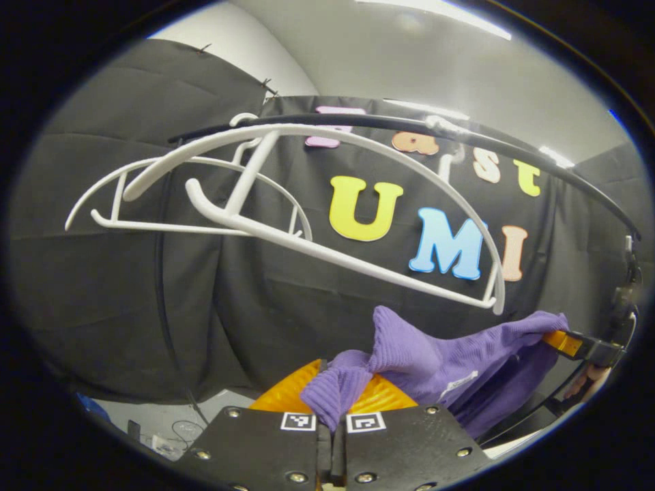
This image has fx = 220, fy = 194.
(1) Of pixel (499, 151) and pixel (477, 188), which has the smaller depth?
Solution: pixel (499, 151)
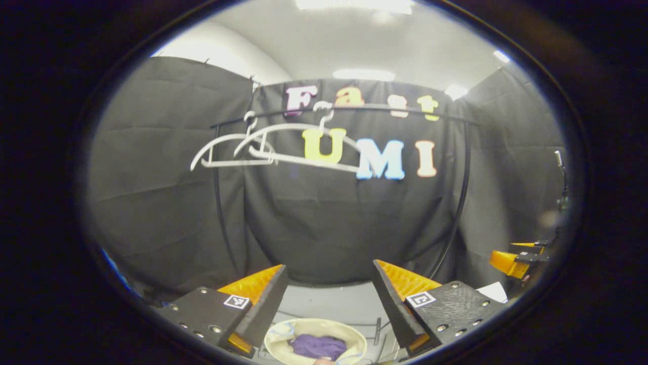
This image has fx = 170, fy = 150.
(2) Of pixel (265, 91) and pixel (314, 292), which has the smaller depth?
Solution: pixel (314, 292)
